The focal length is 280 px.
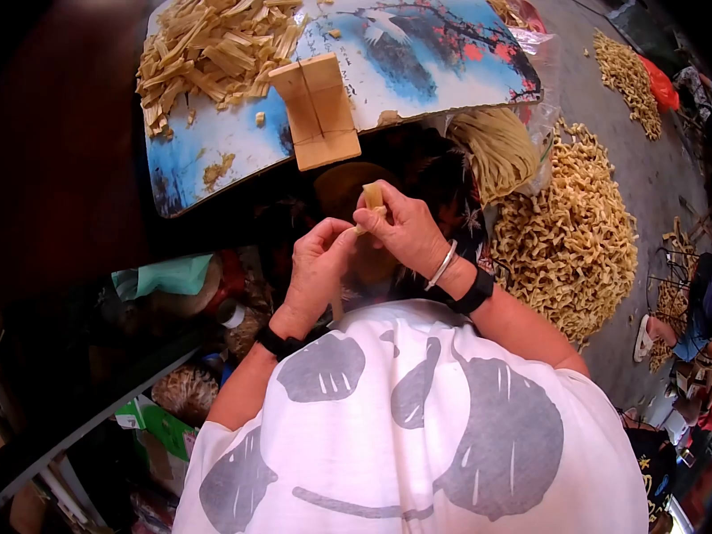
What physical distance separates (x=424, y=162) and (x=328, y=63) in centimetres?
24.7

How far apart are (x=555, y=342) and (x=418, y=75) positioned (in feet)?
1.201

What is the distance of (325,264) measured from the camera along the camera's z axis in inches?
12.17

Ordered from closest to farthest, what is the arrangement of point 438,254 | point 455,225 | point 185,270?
point 438,254
point 455,225
point 185,270

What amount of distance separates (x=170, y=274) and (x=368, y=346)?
57.5cm

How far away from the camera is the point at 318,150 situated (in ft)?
0.952

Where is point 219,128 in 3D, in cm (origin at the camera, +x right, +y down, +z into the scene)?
(-18.1, -19.1, 30.2)

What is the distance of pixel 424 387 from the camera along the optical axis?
0.703ft

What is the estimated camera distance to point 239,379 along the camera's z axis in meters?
0.283

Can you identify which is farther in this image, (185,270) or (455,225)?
(185,270)

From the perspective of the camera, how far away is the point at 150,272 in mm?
498

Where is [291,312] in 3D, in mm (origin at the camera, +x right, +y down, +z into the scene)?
(-73, 51, 303)

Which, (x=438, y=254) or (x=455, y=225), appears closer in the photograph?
(x=438, y=254)

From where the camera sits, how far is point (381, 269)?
62.8 centimetres

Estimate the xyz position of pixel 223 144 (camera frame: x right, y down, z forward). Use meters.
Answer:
(-0.173, -0.165, 0.305)

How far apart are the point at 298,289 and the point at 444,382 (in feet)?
0.611

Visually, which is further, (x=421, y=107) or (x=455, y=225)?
(x=455, y=225)

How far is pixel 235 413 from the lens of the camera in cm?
26.5

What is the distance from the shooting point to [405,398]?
0.211 meters

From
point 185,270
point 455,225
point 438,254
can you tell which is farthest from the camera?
point 185,270

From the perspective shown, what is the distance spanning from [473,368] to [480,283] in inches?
4.41

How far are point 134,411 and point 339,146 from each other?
916 millimetres

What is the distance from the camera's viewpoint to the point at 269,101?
0.965 feet
